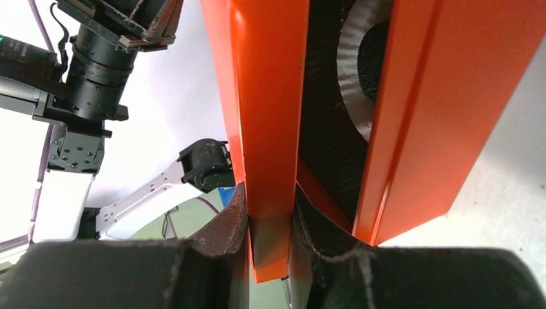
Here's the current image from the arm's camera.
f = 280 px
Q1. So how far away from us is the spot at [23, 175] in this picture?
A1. 682 millimetres

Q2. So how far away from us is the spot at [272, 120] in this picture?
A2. 78 millimetres

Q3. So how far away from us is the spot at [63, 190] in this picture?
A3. 375 millimetres

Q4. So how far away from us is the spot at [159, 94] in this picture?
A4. 702 millimetres

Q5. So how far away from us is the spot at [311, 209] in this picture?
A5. 101 millimetres

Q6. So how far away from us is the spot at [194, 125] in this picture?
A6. 784 millimetres

